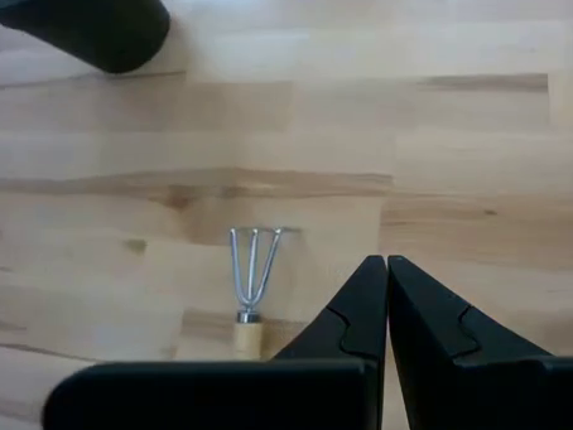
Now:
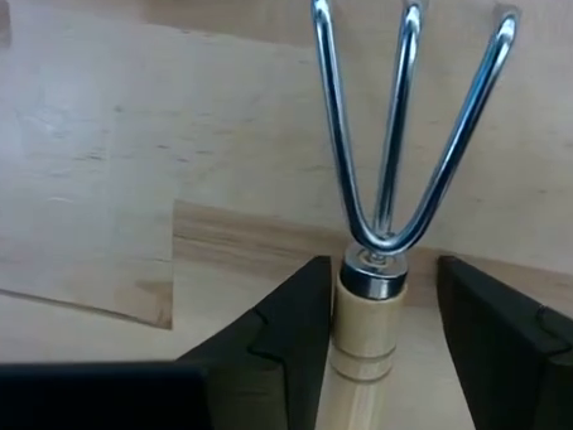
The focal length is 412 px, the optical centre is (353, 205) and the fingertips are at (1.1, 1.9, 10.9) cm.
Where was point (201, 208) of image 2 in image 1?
[194, 310]
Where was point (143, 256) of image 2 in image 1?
[167, 333]
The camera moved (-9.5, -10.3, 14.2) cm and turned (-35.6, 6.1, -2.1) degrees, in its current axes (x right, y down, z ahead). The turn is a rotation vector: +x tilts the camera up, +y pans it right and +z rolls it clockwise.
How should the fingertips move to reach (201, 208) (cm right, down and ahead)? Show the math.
Same point in image 1: (194, 310)
Lens distortion: small
Without the rotation = (194, 310) rotated by (35.6, -6.1, 2.1) degrees = (132, 35)
Parallax in y = 35 − 208 = -173 px
Pixels from centre = 35 − 205 = -170 px
Depth = (focal length × move down − pixels from centre × move ahead) ÷ parallax = (412 × (-10.3) − (-170) × 14.2) ÷ (-173) = (-4243.6 − (-2414)) ÷ (-173) = -1829.6 ÷ (-173) = 10.6 cm
Right of the camera = (x − centre x) × depth ÷ focal length = (201 − 353) × 10.6 ÷ 412 = -3.9 cm
Down from the camera = (y − centre y) × depth ÷ focal length = (208 − 205) × 10.6 ÷ 412 = 0.1 cm
Offset = (right, down, depth) − fingertips = (-3.9, 0.1, 10.6) − (1.1, 1.9, 10.9) = (-5.0, -1.8, -0.3) cm
If I closed now, would that point be between the fingertips? maybe
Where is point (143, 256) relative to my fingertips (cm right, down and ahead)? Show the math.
Same point in image 1: (167, 333)
Lens distortion: small
Without the rotation = (167, 333) rotated by (35.6, -6.1, 2.1) degrees = (108, 59)
Parallax in y = 59 − 256 = -197 px
Pixels from centre = 59 − 205 = -146 px
Depth = (focal length × move down − pixels from centre × move ahead) ÷ parallax = (412 × (-10.3) − (-146) × 14.2) ÷ (-197) = (-4243.6 − (-2073.2)) ÷ (-197) = -2170.4 ÷ (-197) = 11.0 cm
Right of the camera = (x − centre x) × depth ÷ focal length = (143 − 353) × 11.0 ÷ 412 = -5.6 cm
Down from the camera = (y − centre y) × depth ÷ focal length = (256 − 205) × 11.0 ÷ 412 = 1.4 cm
Offset = (right, down, depth) − fingertips = (-5.6, 1.4, 11.0) − (1.1, 1.9, 10.9) = (-6.7, -0.5, 0.1) cm
If I closed now, would that point be between the fingertips? no
